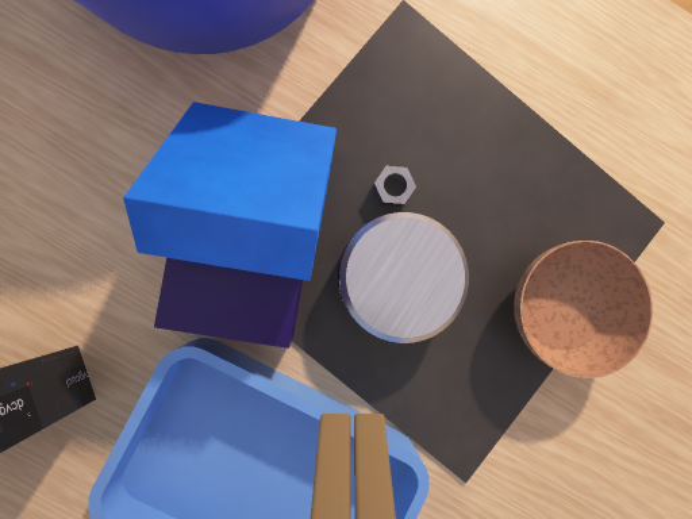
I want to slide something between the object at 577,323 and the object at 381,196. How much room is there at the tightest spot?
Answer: 93 mm
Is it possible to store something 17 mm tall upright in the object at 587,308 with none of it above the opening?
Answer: Yes
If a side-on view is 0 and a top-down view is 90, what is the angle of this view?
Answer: 86 degrees
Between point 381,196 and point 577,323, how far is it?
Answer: 169 mm
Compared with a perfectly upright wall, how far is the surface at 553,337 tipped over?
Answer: 90 degrees
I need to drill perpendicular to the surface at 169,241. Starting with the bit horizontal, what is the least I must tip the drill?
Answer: 42 degrees
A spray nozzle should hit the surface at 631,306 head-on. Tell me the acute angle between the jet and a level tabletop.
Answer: 22 degrees
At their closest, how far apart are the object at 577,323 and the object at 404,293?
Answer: 35 mm
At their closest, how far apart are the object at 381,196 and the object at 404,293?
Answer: 8 mm
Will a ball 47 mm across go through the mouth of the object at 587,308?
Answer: Yes
